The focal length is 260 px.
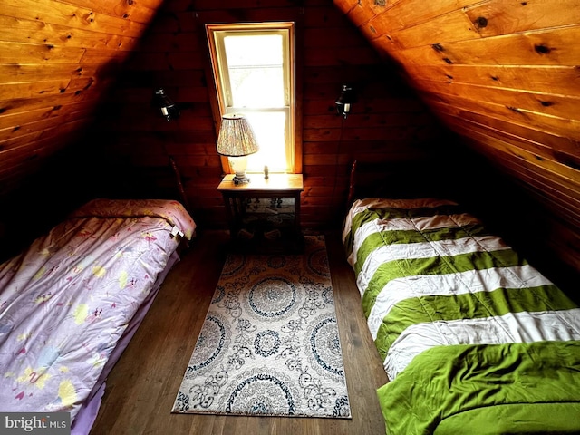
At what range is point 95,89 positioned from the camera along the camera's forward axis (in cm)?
186

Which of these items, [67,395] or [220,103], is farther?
[220,103]

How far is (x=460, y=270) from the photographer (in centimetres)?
154

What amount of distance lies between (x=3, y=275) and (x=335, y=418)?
2182mm

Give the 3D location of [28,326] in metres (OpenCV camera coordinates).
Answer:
(-1.36, 0.57, 1.33)

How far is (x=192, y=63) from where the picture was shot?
6.65 ft

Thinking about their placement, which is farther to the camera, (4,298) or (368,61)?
(368,61)

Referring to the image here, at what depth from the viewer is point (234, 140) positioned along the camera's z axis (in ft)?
6.59

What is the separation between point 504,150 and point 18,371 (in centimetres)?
274

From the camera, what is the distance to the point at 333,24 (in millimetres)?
1848

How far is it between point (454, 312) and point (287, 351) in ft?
3.38

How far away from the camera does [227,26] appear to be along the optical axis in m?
1.92

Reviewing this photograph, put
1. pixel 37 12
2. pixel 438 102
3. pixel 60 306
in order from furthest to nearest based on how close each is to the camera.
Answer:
pixel 438 102 → pixel 60 306 → pixel 37 12

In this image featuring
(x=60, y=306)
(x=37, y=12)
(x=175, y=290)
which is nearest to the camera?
(x=37, y=12)

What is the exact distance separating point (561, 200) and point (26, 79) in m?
2.88

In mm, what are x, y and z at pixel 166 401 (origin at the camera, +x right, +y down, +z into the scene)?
(-715, 1066, 1479)

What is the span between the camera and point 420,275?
1521 mm

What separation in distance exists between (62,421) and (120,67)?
2.22 m

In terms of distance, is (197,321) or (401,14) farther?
(197,321)

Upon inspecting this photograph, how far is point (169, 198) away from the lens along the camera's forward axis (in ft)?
8.75

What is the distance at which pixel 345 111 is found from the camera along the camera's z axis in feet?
6.28

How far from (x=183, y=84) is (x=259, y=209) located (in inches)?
50.5

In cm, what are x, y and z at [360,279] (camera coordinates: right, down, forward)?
(51, 45, 187)
